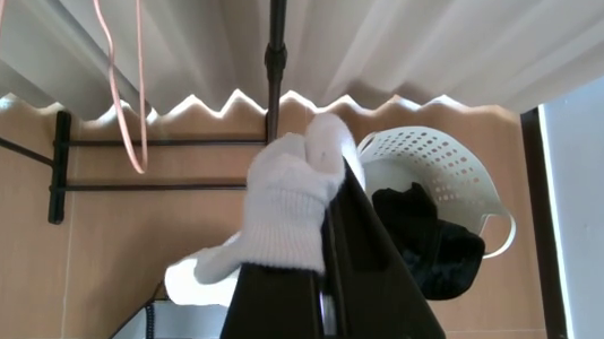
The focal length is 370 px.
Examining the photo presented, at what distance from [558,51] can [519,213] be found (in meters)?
0.641

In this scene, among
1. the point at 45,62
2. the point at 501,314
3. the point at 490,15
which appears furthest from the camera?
the point at 501,314

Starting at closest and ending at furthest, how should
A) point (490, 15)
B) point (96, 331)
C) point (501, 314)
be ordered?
point (490, 15) < point (96, 331) < point (501, 314)

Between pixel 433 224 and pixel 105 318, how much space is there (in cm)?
110.3

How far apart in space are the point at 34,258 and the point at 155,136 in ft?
1.948

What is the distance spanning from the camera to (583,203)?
1.214 meters

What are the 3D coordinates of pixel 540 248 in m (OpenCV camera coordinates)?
(0.874, 0.289, 1.382)

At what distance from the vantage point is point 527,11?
821mm

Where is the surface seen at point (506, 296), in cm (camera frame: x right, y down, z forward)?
(74.0, 46.2, 135.6)

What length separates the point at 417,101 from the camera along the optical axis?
141.4cm

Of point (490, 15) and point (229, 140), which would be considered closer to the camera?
point (490, 15)

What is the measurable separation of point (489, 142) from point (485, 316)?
2.124ft

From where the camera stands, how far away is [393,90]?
123.3 centimetres

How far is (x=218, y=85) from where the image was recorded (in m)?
1.178

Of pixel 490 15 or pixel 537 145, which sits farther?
pixel 537 145

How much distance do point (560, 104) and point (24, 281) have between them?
1.936 meters

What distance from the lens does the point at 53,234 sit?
48.59 inches

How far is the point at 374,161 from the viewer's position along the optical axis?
1.366 meters

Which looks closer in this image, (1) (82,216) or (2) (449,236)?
(2) (449,236)

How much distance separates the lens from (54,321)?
1.181 meters

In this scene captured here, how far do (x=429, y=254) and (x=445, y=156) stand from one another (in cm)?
35.2

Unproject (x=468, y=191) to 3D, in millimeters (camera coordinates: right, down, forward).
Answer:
(516, 69, 1159)

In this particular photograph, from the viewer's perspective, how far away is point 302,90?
1.333 meters
